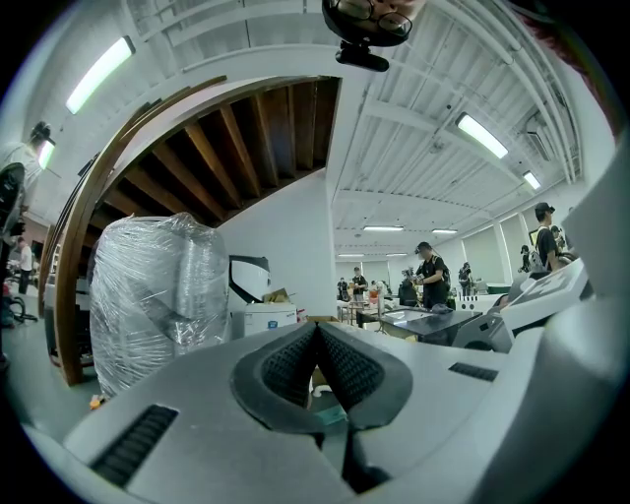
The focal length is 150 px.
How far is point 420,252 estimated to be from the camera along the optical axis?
250.5 centimetres

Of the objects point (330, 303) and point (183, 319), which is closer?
point (183, 319)

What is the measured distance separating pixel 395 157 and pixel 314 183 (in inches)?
65.25

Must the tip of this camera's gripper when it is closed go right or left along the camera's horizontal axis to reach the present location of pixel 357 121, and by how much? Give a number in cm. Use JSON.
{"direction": "right", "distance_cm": 55.1}

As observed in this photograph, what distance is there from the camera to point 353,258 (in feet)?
17.93

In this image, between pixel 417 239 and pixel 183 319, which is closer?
pixel 183 319

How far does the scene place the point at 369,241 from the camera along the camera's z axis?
5.29 m

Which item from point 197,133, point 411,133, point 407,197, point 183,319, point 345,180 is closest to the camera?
point 183,319

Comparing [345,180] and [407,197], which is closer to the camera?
[345,180]

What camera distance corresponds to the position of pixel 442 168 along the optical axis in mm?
2440

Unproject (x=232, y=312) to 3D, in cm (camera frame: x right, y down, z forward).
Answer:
(-76.2, 58.3, 123.3)

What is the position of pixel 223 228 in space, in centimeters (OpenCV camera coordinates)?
(-139.7, -33.1, 208.8)

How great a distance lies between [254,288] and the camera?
1401mm

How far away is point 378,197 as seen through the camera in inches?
140.41

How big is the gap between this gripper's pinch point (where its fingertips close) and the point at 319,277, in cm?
202.7

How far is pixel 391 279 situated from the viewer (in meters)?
5.45

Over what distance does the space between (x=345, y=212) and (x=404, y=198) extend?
171.5cm

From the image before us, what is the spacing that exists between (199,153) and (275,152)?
1049 mm

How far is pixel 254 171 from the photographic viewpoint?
189.6cm

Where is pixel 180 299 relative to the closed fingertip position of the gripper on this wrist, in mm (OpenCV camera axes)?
(-614, 171, 413)

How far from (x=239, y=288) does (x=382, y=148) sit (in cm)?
303.5

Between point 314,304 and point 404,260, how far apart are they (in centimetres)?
517.8

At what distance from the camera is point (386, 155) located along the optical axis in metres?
2.34

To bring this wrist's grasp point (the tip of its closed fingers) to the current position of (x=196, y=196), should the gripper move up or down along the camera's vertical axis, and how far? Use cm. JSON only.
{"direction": "up", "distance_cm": 69.8}

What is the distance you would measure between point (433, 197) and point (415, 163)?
1745 millimetres

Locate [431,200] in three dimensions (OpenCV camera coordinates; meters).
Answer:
(3.416, -1.461, 3.580)

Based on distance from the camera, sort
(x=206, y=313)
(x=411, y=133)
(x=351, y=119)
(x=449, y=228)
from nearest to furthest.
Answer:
(x=206, y=313), (x=351, y=119), (x=411, y=133), (x=449, y=228)
